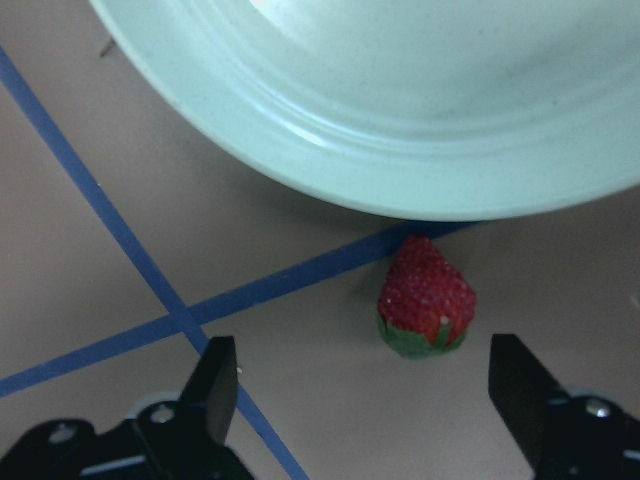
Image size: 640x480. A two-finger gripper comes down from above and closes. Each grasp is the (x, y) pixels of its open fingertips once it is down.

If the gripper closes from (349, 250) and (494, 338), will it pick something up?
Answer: Yes

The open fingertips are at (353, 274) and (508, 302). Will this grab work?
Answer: Yes

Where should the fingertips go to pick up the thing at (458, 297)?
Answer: [[351, 279], [510, 298]]

